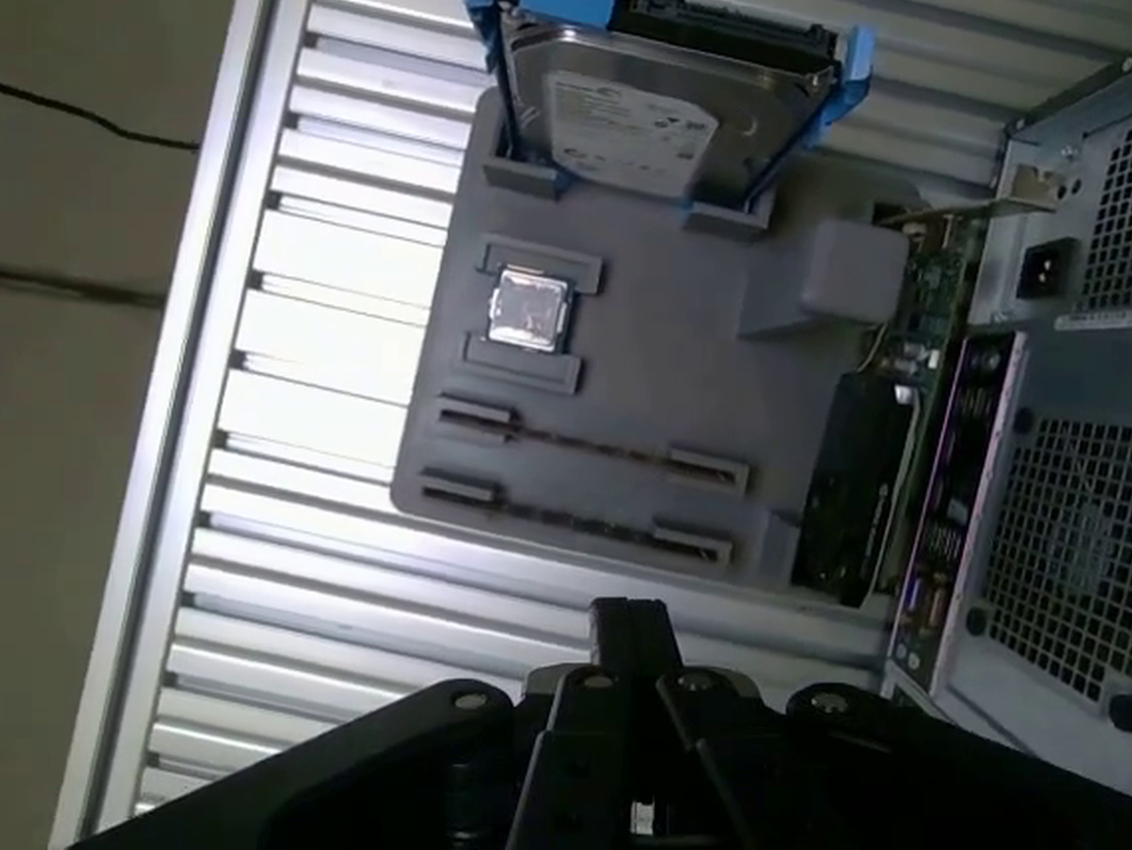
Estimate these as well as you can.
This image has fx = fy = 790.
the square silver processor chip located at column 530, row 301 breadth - 4cm
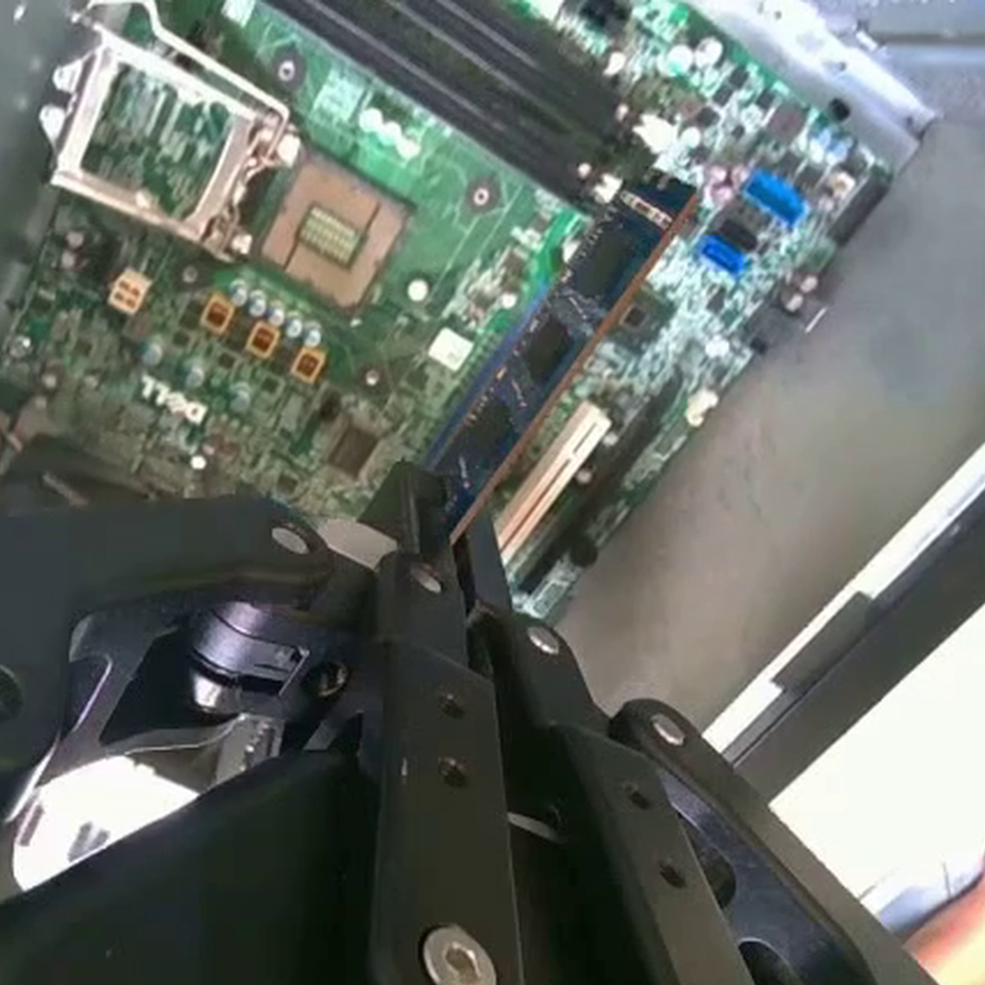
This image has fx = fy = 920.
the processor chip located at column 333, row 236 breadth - 4cm
